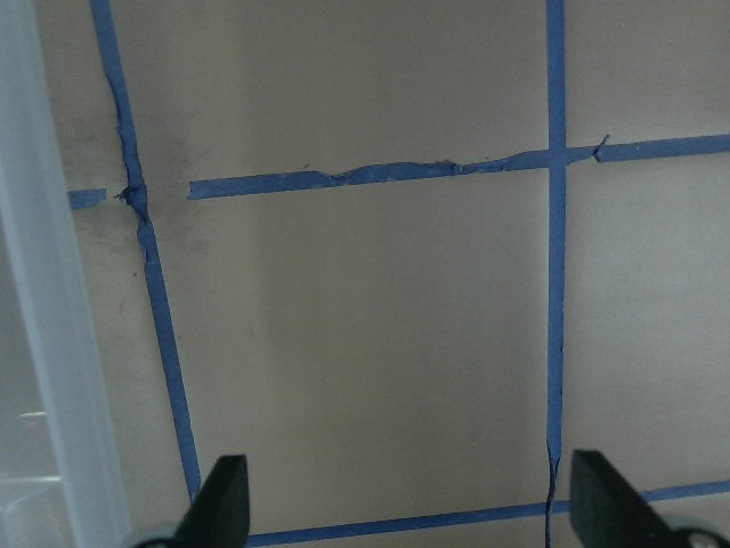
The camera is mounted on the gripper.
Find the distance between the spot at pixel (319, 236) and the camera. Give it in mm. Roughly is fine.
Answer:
308
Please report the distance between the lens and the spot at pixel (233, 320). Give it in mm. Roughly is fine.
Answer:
319
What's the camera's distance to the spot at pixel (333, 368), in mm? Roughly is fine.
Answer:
330
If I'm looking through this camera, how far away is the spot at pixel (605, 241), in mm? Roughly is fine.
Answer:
318
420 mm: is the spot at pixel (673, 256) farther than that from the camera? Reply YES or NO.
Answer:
NO
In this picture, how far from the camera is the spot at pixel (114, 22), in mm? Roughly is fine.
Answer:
274
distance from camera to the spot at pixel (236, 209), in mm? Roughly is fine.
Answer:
302
